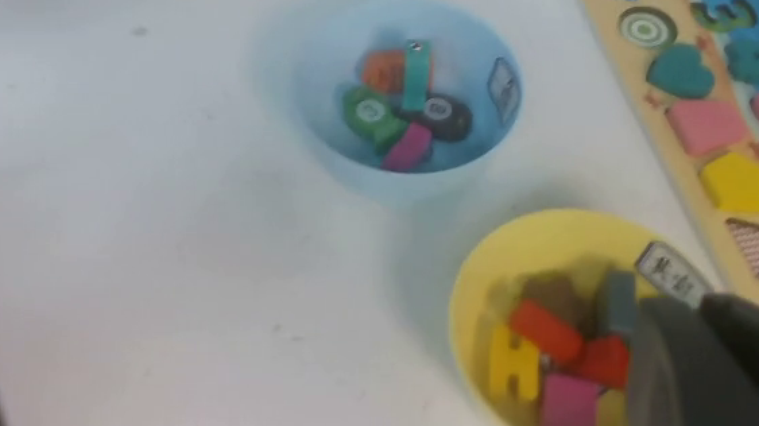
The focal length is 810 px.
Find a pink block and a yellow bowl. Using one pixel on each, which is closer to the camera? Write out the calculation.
Pink block: pixel (707, 126), depth: about 47.0 cm
Yellow bowl: pixel (577, 243), depth: about 39.8 cm
Comparison: 39.8 < 47.0
Closer: yellow bowl
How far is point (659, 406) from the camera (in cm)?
9.9
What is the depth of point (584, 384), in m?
0.371
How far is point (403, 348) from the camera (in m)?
0.394
